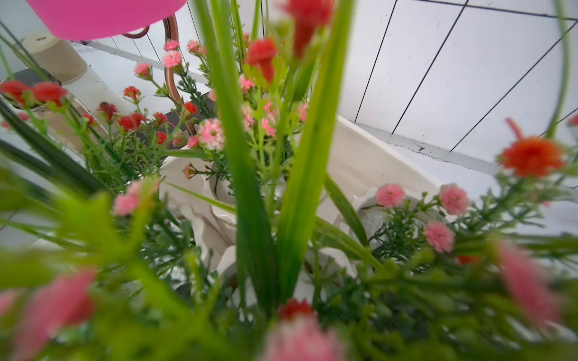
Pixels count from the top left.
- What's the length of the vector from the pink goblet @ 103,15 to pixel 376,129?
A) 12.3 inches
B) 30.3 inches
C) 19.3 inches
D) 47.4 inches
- A)
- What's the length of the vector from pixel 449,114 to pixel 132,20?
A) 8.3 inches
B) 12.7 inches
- B)
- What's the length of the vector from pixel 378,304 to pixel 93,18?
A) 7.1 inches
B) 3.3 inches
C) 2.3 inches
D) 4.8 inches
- A)
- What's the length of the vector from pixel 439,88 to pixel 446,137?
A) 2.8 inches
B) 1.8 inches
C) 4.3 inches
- A)
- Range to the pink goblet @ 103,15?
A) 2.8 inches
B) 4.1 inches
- B)
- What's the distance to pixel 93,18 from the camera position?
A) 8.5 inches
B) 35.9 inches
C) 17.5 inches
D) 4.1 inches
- D)
